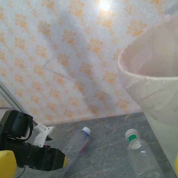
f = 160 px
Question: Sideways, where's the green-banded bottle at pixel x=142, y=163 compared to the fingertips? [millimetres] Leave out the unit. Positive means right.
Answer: +113

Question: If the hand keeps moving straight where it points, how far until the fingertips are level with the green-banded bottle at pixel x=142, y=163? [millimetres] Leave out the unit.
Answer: 204

